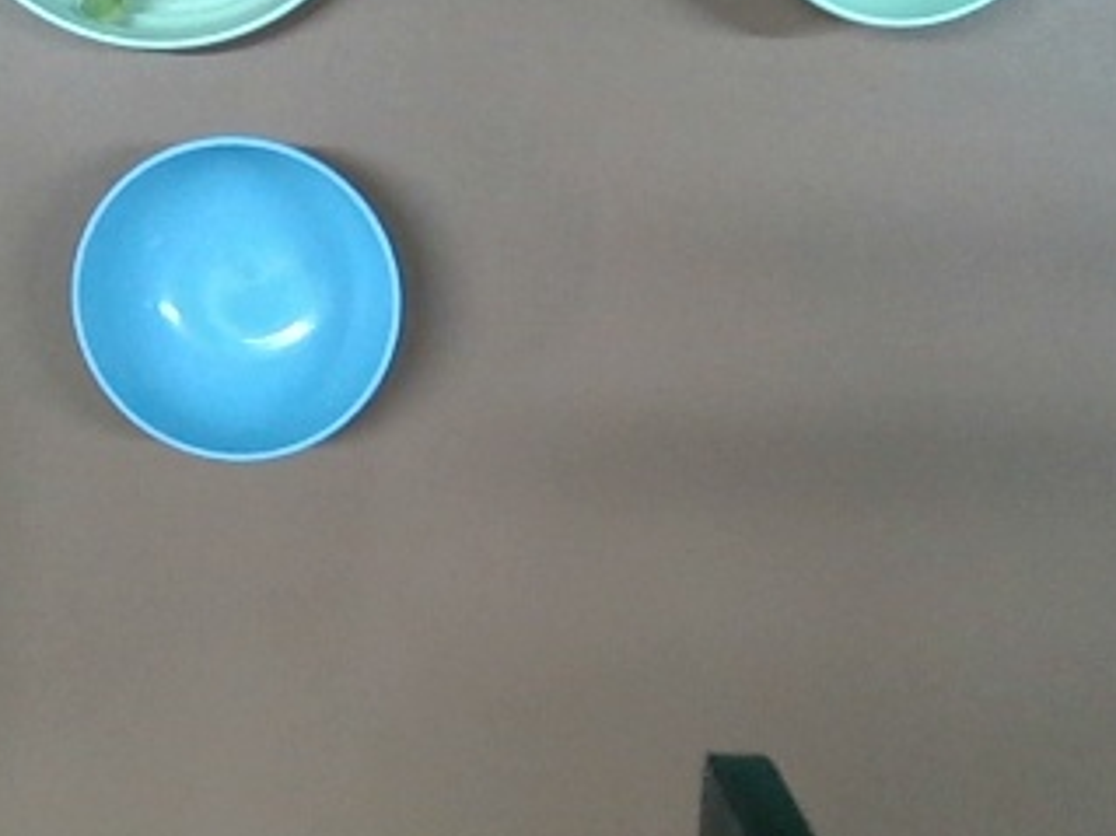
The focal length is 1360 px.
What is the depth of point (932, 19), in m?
0.531
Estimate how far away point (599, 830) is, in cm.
65.2
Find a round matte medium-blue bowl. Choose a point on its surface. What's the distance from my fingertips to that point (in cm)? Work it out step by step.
Where the fingertips would meet: pixel (303, 828), depth ≈ 16.4 cm
Round matte medium-blue bowl: pixel (232, 264), depth ≈ 60.5 cm
Ahead = object depth - fingertip depth = 60.5 - 16.4 = 44.1 cm
Right of the fingertips ≈ -5.9 cm
Down from the fingertips ≈ -8.5 cm
Straight-line distance = √(ahead² + right² + down²) = √(44.1² + (-5.9)² + (-8.5)²) = 45.3 cm
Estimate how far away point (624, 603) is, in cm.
63.1
